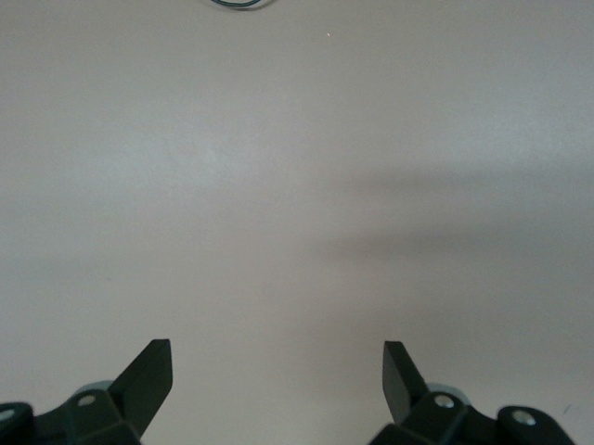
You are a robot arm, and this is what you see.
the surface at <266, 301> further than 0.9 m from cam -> No.
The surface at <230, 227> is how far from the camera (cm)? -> 55.6 cm.
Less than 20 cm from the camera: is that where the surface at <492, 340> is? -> No.
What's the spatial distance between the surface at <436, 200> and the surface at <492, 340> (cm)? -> 24.3 cm.
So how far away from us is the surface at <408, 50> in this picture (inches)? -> 20.0 in.
